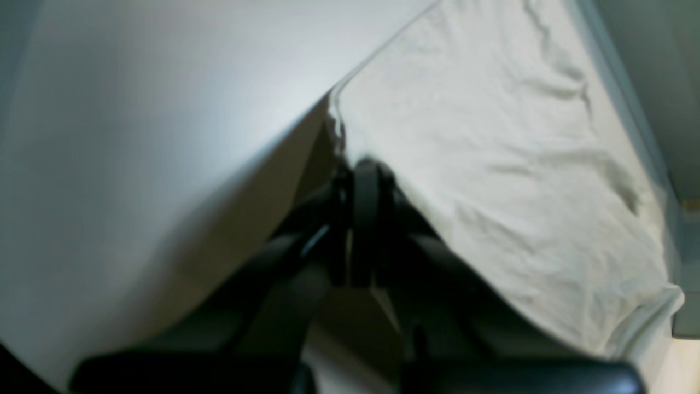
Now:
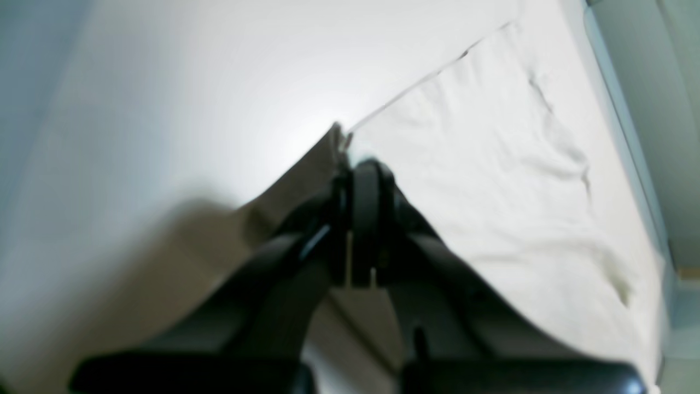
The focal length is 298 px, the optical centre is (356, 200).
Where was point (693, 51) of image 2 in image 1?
out of view
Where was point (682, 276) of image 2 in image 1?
[688, 207]
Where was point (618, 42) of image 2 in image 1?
out of view
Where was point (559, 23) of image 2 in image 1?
out of view
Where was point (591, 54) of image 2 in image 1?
out of view
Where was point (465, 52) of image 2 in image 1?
out of view
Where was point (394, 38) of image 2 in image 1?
out of view
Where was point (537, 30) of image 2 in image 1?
out of view
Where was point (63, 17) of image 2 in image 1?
out of view
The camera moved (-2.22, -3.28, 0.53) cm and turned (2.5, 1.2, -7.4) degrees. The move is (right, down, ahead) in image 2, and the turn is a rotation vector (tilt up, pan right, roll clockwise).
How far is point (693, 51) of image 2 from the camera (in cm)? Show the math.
Same point in image 1: out of view, so can't triangulate
Estimated depth ≈ 46.0 cm
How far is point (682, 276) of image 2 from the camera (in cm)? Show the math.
Same point in image 1: (688, 207)
Lens distortion: too large to triangulate
Estimated depth ≈ 67.3 cm
